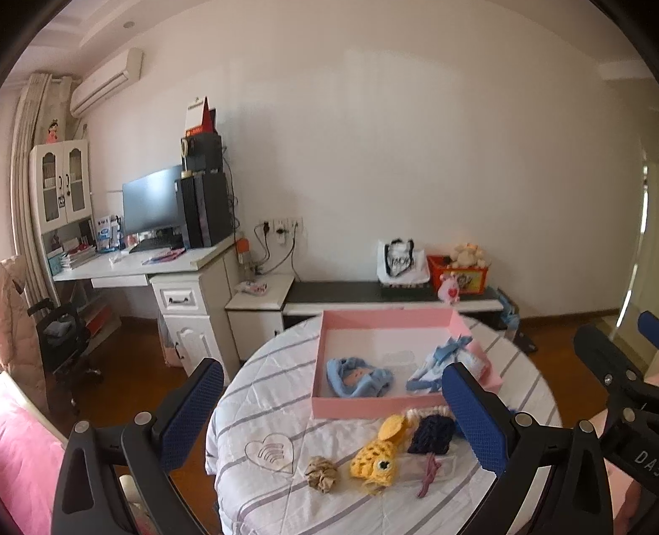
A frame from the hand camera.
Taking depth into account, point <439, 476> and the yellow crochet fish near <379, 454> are 0.1 m apart.
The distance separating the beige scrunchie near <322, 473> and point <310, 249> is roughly 1.4 m.
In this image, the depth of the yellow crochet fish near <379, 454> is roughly 0.3 m.
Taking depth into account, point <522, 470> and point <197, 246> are 1.5 m apart.
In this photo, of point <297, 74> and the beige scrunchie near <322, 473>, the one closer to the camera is the beige scrunchie near <322, 473>.
